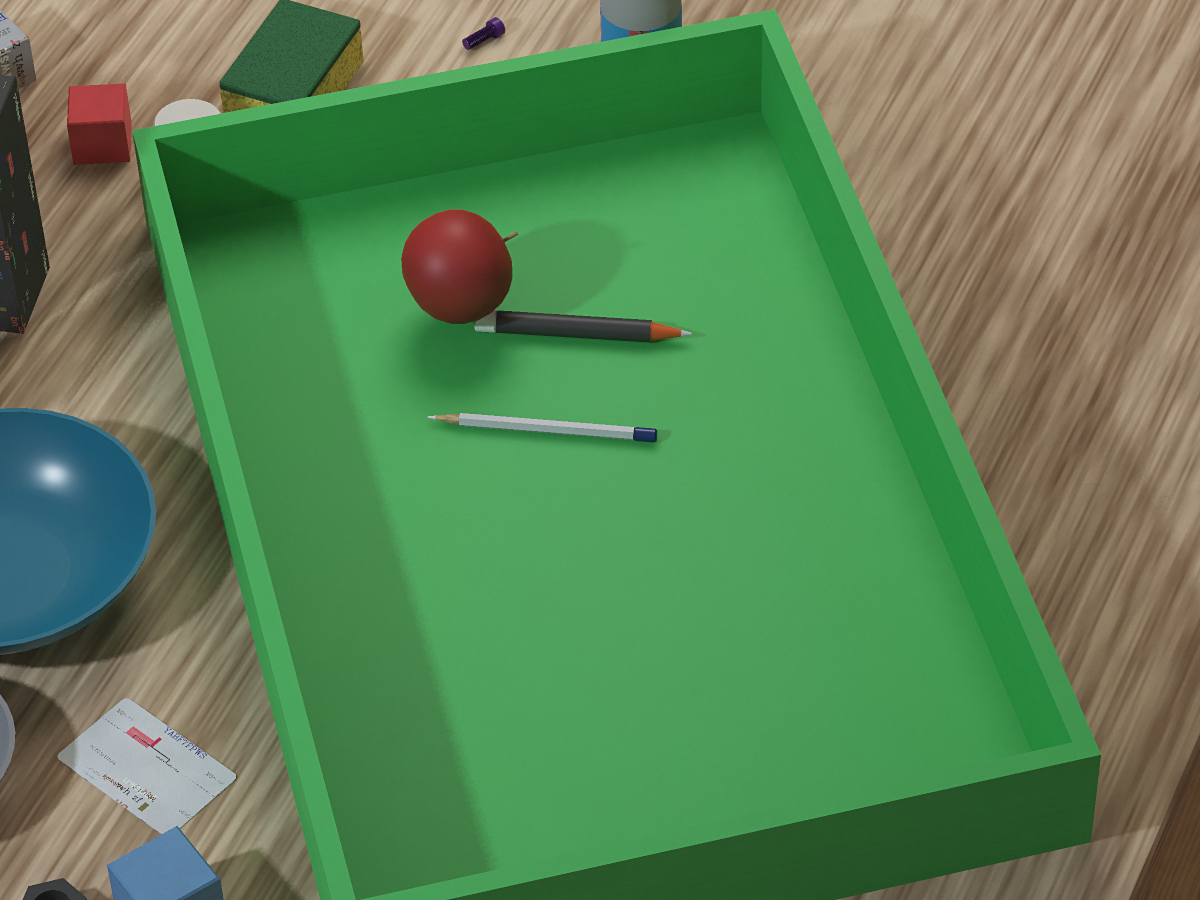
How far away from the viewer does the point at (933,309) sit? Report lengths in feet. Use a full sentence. The z-distance from the camera to the point at (933,309) is 7.6 feet.
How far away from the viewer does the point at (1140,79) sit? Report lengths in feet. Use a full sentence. The z-distance from the camera to the point at (1140,79) is 8.1 feet.
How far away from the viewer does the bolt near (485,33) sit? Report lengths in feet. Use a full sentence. The z-distance from the camera to the bolt near (485,33) is 8.2 feet.
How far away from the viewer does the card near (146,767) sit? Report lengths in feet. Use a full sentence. The z-distance from the camera to the card near (146,767) is 6.9 feet.
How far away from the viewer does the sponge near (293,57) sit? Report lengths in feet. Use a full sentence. The z-distance from the camera to the sponge near (293,57) is 8.0 feet.
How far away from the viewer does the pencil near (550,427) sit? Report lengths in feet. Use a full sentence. The z-distance from the camera to the pencil near (550,427) is 7.4 feet.
